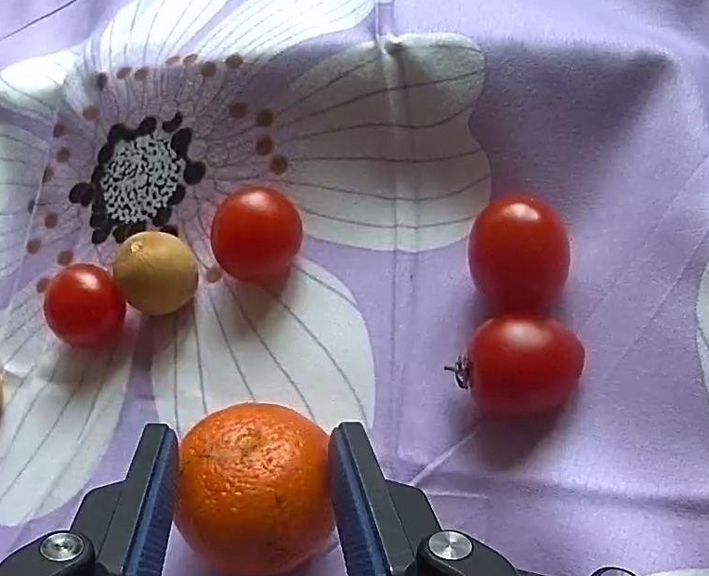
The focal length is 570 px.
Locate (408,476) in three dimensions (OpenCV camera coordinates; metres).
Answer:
(0.015, 0.049, 0.145)

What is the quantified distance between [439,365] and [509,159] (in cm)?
6.7

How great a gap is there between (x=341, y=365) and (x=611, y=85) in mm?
122

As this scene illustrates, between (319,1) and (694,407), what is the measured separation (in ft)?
0.604

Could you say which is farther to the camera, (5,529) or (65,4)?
(65,4)

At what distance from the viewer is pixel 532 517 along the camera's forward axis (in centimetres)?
12.9

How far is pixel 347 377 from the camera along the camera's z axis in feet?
0.527

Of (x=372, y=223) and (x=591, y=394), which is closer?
(x=591, y=394)

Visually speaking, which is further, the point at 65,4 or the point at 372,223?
the point at 65,4

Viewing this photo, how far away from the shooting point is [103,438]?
0.161 meters

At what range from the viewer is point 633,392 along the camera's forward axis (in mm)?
132

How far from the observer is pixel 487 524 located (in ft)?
0.437

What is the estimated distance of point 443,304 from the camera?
0.166 metres

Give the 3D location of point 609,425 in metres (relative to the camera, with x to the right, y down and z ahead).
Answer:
(0.065, 0.034, 0.132)

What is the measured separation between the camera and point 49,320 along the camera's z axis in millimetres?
165

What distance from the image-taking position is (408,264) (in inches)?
6.80

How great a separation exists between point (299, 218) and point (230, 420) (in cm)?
7.0
